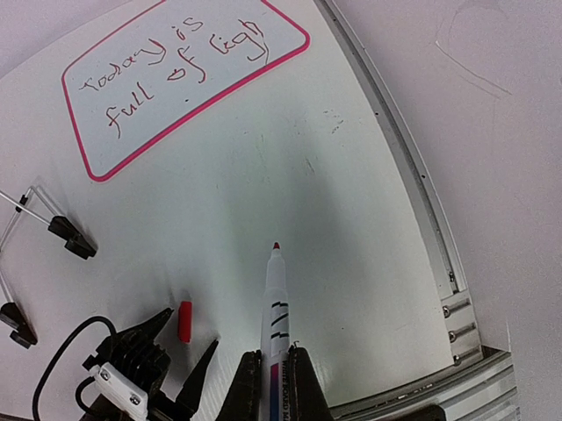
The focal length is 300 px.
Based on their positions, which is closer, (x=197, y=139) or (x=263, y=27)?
(x=197, y=139)

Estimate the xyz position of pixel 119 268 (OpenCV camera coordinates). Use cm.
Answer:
(-17.6, 6.9, 30.8)

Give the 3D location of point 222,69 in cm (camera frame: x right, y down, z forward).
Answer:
(-6.8, -18.0, 36.1)

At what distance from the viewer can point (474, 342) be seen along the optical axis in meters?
0.266

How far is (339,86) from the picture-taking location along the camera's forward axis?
34.1cm

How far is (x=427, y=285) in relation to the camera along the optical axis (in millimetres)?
274

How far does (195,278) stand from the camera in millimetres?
298

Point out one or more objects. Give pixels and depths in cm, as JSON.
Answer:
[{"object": "little red marker cap", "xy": [184, 320], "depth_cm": 28.0}, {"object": "whiteboard", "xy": [220, 78], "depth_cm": 35.7}, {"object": "uncapped marker", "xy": [275, 298], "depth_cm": 11.6}]

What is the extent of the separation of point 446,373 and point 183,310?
0.282 metres

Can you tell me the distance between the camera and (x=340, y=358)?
0.265 meters

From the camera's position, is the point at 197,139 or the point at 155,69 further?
the point at 155,69

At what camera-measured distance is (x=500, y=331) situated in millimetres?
228

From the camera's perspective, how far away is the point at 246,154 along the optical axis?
0.328 meters

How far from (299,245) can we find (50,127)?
0.423m

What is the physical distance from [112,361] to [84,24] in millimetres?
612

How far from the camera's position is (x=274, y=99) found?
0.344 meters

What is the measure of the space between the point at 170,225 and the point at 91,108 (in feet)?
0.773

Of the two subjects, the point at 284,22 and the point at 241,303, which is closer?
the point at 241,303
